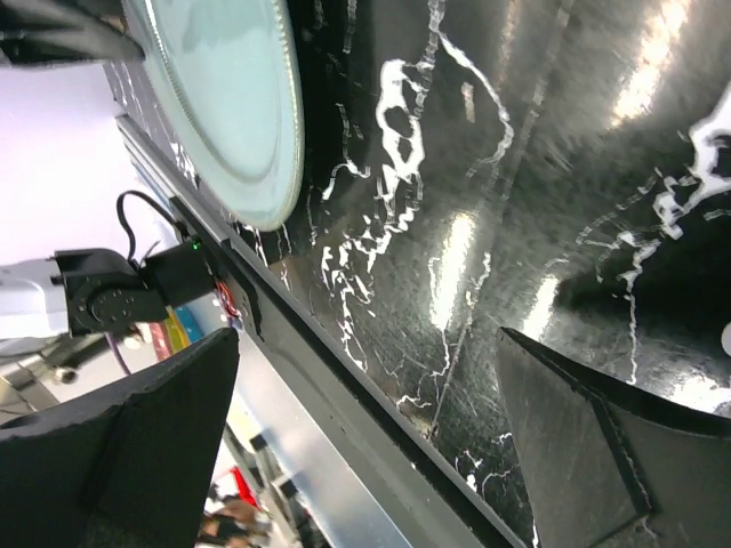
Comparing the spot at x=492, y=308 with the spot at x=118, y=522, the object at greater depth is the spot at x=492, y=308.
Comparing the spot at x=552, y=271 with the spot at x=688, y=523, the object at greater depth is the spot at x=552, y=271.
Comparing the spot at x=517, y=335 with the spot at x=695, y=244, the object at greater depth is the spot at x=517, y=335.
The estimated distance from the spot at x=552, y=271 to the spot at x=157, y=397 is 116 mm.
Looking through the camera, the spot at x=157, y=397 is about 94 mm away.
